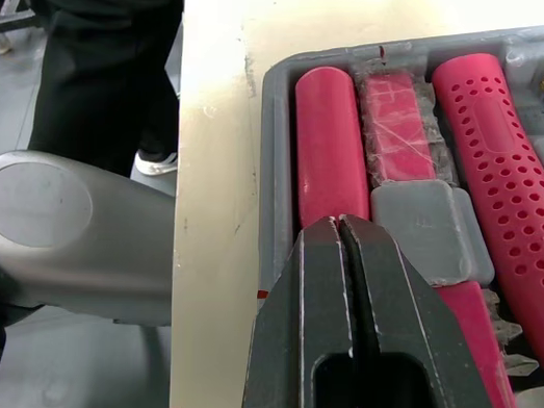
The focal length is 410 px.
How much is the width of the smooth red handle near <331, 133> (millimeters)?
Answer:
20 millimeters
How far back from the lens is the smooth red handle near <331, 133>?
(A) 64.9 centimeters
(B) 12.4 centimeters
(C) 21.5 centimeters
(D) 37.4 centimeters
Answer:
B
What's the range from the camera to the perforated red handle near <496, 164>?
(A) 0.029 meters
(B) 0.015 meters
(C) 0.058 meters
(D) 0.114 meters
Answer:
D
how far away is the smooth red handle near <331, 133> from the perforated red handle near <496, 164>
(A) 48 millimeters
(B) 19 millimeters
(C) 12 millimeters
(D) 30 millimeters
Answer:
A
